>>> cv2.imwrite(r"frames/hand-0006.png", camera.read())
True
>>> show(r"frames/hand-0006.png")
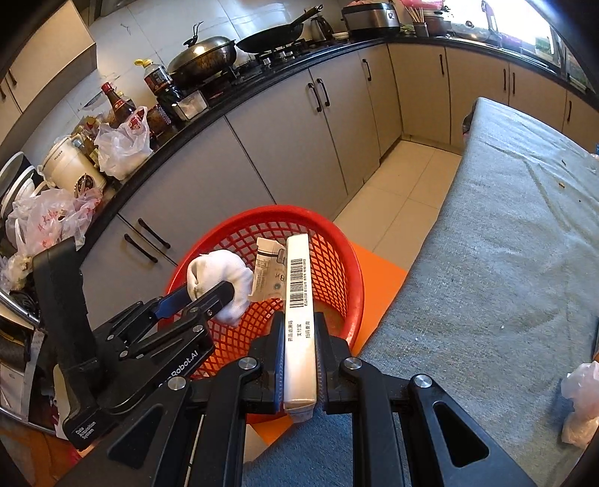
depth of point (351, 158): 1038 mm.
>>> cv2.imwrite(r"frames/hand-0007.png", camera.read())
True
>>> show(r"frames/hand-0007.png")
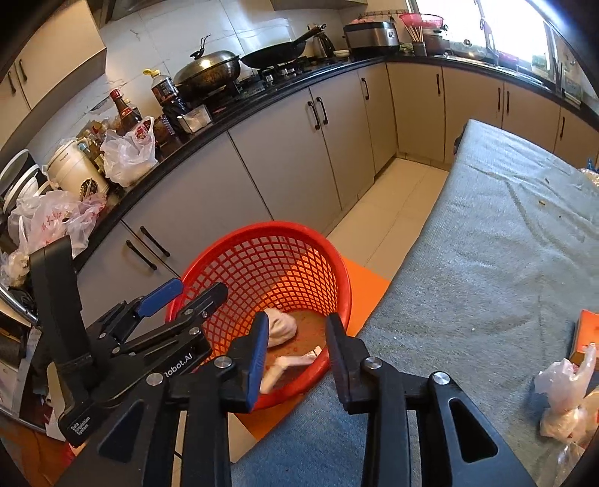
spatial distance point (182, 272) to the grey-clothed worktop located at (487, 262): 738 mm.
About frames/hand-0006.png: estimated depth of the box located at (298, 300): 113 mm.
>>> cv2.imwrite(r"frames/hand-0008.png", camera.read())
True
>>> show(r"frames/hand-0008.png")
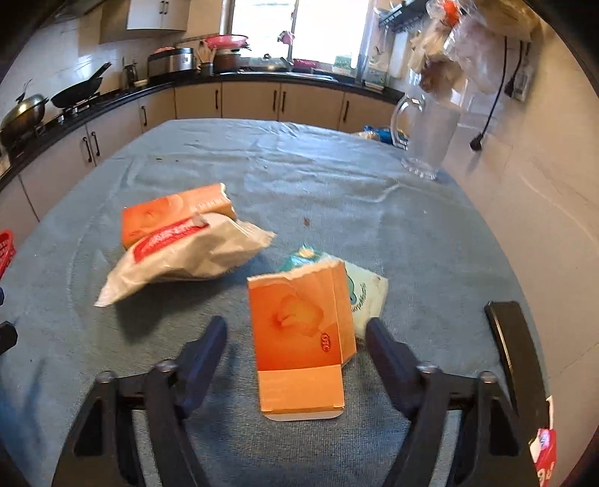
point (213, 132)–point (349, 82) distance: 1479 mm.
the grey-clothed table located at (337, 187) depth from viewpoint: 278 mm.
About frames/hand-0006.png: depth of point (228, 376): 69 mm.
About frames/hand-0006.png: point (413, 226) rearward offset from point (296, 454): 889 mm.
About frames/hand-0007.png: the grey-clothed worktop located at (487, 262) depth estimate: 159 mm.
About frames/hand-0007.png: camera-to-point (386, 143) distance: 1272 mm.
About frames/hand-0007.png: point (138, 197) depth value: 474 mm.
